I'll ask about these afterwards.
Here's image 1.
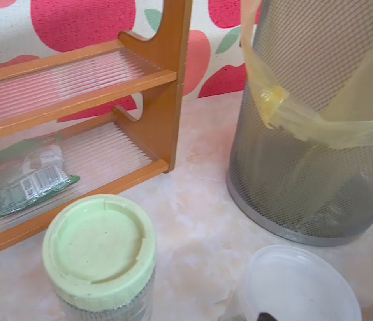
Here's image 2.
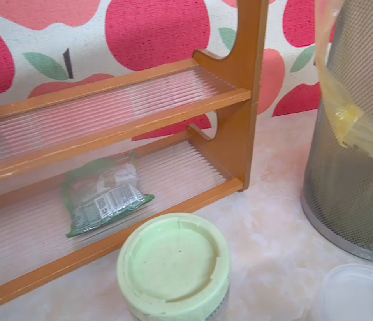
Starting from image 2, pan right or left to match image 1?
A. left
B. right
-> B
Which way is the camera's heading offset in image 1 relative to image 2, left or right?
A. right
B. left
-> A
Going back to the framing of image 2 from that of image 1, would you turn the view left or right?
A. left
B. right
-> A
